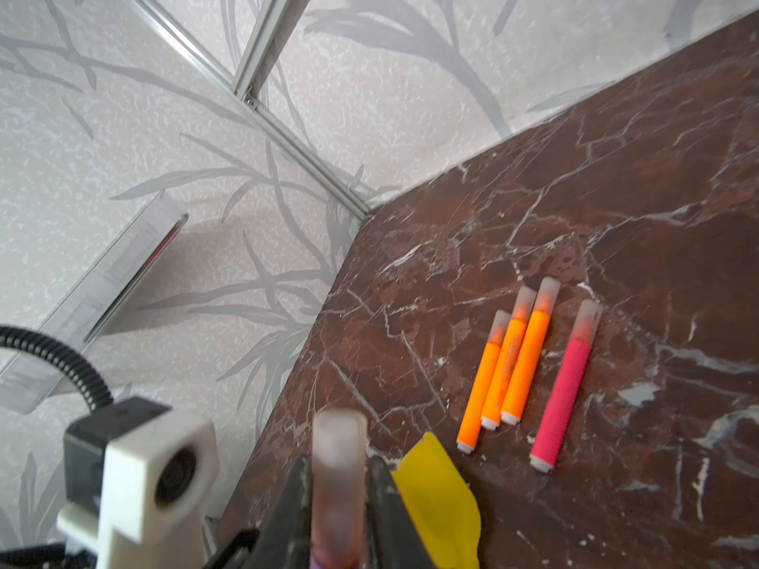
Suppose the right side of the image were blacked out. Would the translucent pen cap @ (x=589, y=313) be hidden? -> Yes.
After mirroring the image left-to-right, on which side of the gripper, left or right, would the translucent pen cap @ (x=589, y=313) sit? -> Left.
